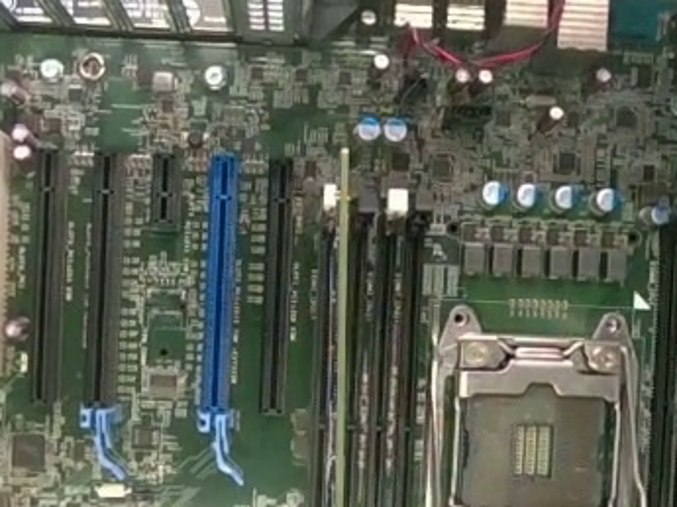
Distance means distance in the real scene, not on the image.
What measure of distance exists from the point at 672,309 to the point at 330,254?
4.95 inches

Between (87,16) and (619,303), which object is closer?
(87,16)

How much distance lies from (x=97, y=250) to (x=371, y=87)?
0.115 m

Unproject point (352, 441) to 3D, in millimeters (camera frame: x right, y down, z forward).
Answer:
(5, 68, 276)

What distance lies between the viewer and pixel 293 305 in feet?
0.914

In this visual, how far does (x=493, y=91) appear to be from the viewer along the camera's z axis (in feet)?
0.950

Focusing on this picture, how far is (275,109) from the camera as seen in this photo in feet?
0.932

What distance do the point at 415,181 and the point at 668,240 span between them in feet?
0.310

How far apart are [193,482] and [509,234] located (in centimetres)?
14.6

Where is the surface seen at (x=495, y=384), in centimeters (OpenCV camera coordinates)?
(5.6, 4.7, 27.5)

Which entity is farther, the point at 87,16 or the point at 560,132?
the point at 560,132

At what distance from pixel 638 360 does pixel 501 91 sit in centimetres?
11.1

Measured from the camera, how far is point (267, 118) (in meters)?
0.284

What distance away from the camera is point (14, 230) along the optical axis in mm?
274

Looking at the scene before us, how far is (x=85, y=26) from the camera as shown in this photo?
27.5cm

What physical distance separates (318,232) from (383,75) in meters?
0.061

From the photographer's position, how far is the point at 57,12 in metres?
0.264

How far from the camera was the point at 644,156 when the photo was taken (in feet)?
0.960

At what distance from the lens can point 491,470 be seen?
0.277m

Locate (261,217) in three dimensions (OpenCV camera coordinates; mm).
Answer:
(-28, -13, 281)
